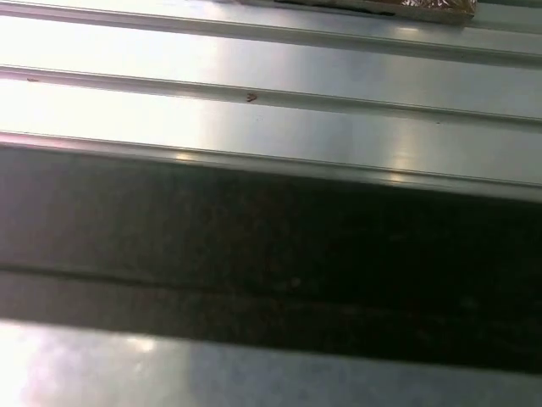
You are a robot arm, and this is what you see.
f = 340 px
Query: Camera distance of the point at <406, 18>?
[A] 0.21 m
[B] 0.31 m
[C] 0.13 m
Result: [A]
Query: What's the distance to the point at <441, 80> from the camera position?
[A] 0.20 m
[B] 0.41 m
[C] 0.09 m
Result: [A]
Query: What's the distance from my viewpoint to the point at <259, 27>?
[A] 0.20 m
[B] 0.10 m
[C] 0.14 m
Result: [A]
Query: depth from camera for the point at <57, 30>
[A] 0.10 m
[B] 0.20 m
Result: [B]
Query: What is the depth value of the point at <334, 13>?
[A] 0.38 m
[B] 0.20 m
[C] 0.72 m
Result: [B]
